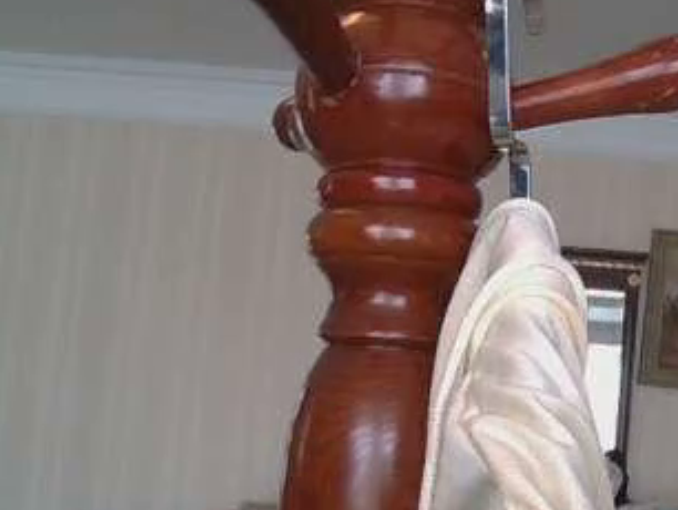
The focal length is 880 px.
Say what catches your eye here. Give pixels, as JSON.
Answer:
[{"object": "clothes hanger", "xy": [395, 154]}]

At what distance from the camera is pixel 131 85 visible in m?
3.814

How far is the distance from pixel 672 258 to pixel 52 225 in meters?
2.484

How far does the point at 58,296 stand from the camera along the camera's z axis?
12.174ft

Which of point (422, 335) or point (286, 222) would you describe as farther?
point (286, 222)

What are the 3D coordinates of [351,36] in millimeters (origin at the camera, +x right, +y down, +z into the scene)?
(6, -83, 351)

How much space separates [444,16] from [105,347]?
11.331 feet

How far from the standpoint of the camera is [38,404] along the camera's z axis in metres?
3.641

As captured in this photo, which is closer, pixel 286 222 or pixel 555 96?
pixel 555 96

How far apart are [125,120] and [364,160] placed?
3.587m

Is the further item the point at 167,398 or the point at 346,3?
the point at 167,398

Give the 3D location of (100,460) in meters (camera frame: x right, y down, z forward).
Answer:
(-0.931, 0.815, 3.552)

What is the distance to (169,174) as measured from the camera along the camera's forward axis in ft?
12.206

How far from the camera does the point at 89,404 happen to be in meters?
3.603

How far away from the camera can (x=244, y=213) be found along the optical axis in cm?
363.4

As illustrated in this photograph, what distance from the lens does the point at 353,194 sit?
13.64 inches

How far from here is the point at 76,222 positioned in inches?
147.80

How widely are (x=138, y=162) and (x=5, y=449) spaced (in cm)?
125.7
